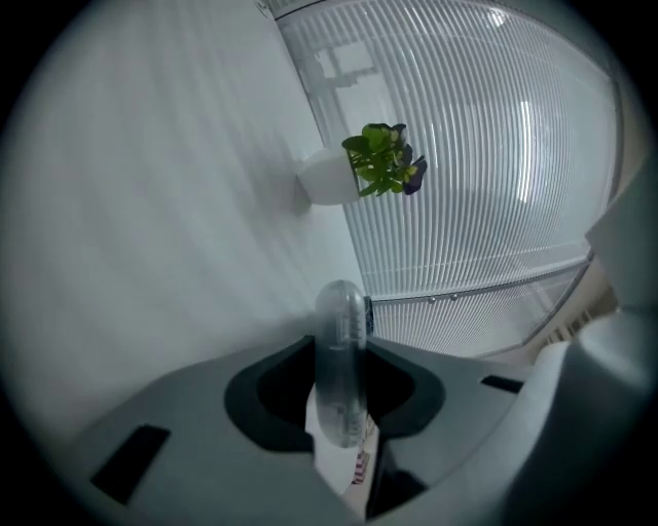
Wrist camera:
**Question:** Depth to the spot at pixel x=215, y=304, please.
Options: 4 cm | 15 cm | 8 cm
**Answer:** 8 cm

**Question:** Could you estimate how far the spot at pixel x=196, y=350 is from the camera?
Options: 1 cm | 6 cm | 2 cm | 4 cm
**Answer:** 6 cm

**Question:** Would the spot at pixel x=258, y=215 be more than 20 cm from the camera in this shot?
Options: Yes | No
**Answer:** No

